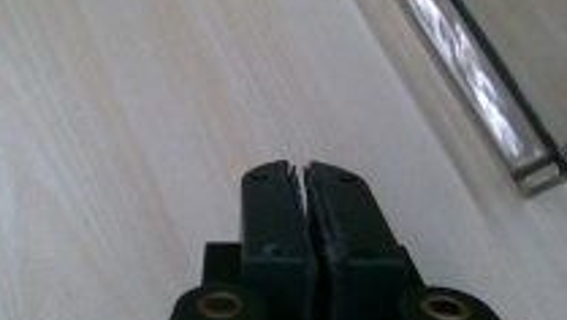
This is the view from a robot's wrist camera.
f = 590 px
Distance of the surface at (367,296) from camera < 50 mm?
No.
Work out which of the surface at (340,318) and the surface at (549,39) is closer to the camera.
The surface at (340,318).
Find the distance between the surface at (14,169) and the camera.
175 mm.
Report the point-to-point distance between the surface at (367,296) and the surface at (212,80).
122 mm.
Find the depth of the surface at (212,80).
184 mm.
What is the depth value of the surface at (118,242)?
171 mm.
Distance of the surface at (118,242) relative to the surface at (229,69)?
63 mm.
